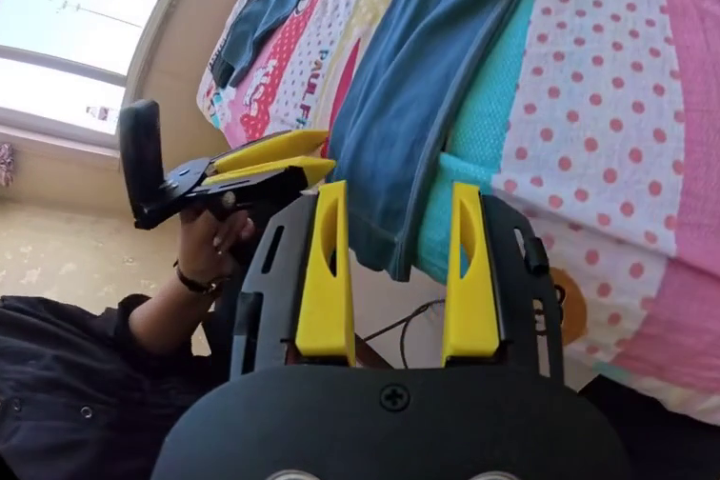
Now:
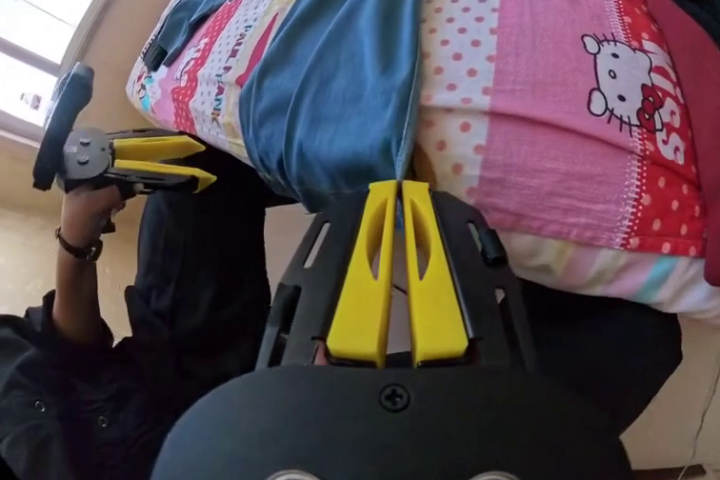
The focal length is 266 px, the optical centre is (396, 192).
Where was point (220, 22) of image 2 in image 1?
[288, 40]
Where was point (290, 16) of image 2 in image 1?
[377, 45]
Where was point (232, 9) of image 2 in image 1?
[301, 23]
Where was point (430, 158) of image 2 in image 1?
[585, 303]
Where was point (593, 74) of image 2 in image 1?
out of view
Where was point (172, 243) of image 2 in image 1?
hidden
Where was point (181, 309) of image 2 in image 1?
hidden
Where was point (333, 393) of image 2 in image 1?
on the gripper
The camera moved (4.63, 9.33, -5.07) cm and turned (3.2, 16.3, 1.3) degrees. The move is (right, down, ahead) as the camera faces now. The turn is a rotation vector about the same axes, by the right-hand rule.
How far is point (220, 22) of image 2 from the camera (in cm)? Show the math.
Same point in image 1: (288, 40)
Lens distortion: too large to triangulate
Depth by eye ≈ 37.1 cm
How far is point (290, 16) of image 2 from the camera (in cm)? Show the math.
Same point in image 1: (377, 45)
Lens distortion: too large to triangulate
Depth by eye ≈ 27.6 cm
